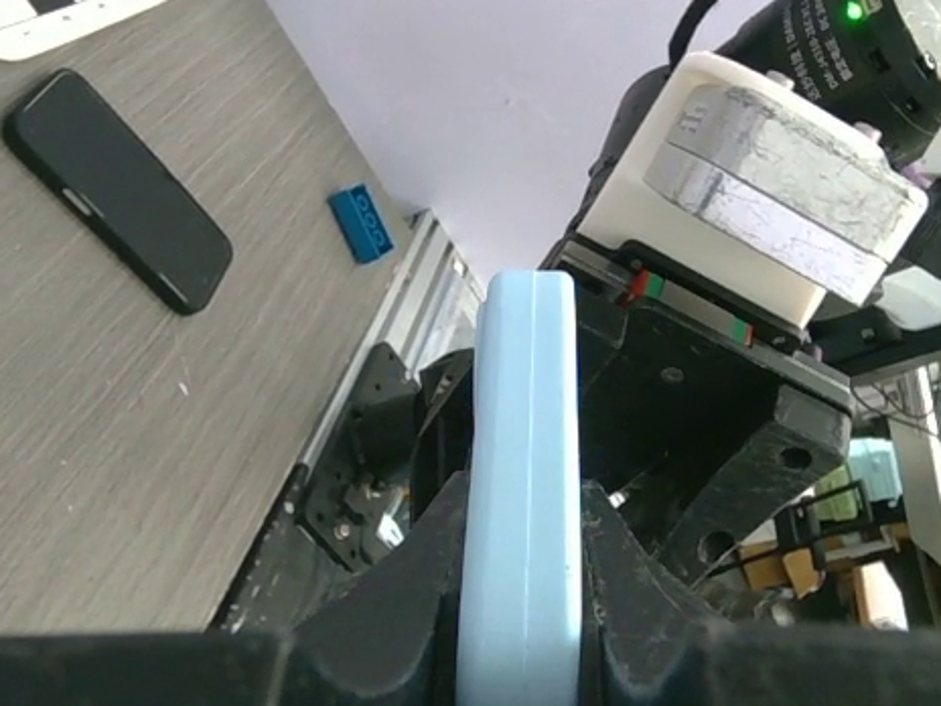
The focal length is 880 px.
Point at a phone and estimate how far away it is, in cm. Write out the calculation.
Position in the image: (69, 134)
Endpoints: (28, 95), (217, 284)
Size in the image = √((217 - 28)² + (284 - 95)²) = 267 px
True size ≈ 15.1 cm
Depth = focal length × true size / size in the image = 880 × 15.1 / 267 = 49.8 cm
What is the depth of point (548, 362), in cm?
10.7
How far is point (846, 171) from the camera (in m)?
0.160
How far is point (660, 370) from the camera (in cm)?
21.0
